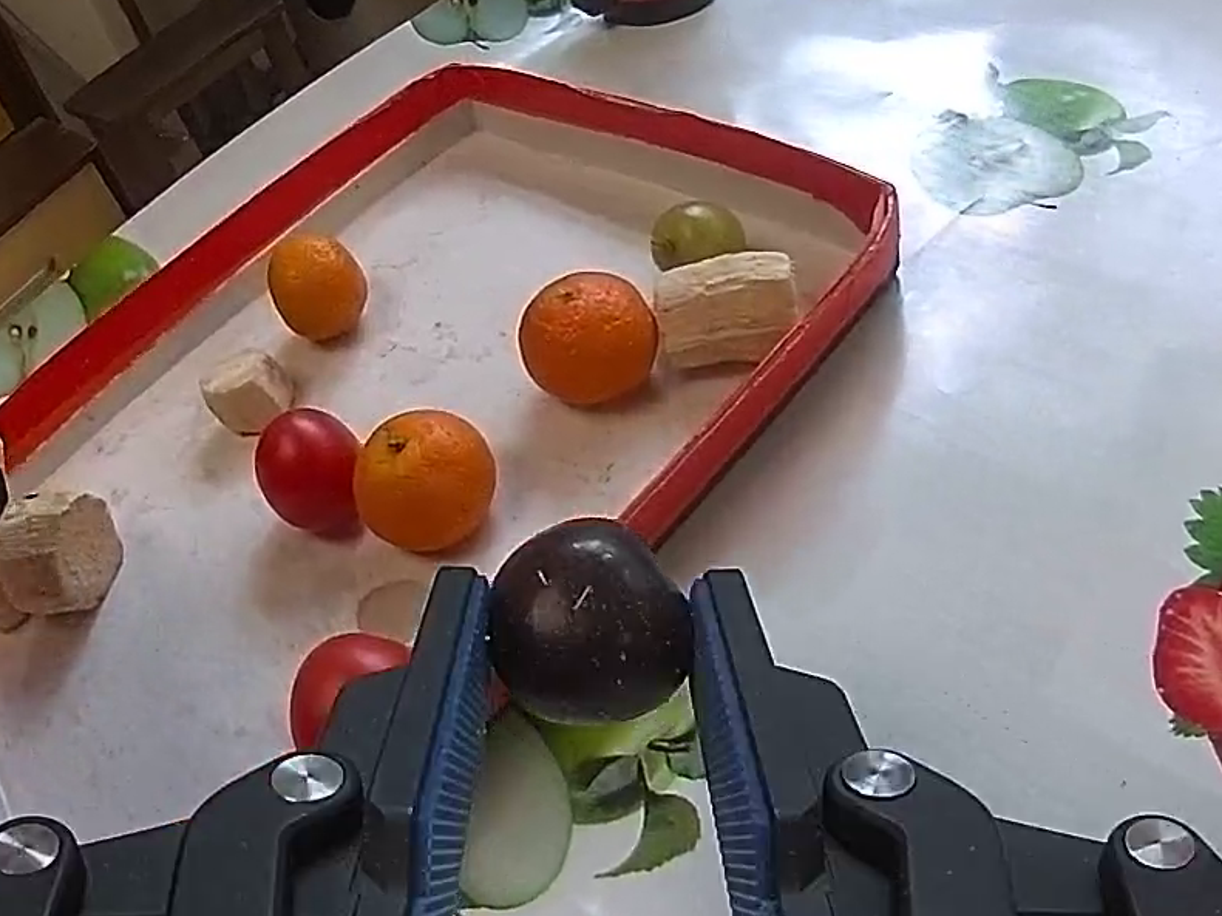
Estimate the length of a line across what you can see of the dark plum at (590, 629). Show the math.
Physical size ≈ 2.6 cm
Opposite edges: (585, 518), (596, 724)
Size in pixels = √((596 − 585)² + (724 − 518)²) = 206 px
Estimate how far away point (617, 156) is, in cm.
33.0
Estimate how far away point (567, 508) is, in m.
0.236
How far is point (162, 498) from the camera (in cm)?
27.4
